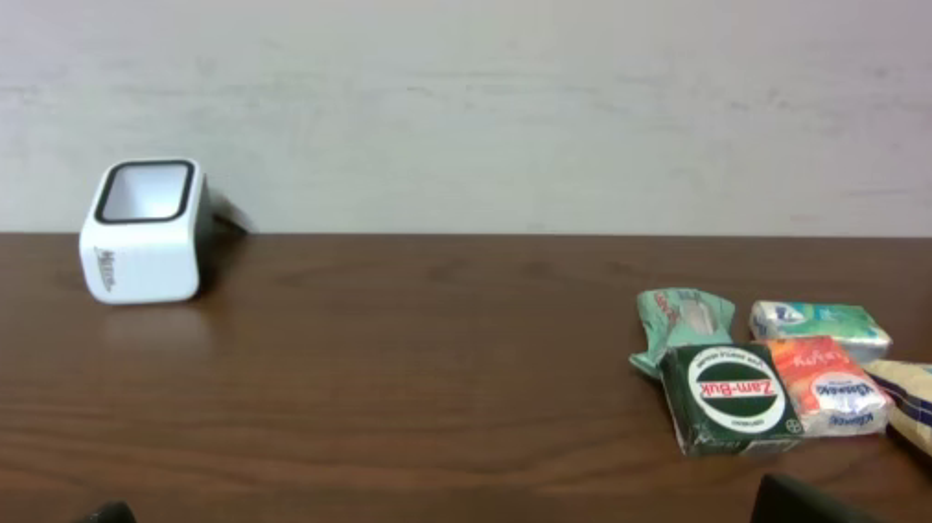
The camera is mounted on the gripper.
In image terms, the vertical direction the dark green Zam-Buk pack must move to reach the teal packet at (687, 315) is up.
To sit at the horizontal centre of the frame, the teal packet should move left.
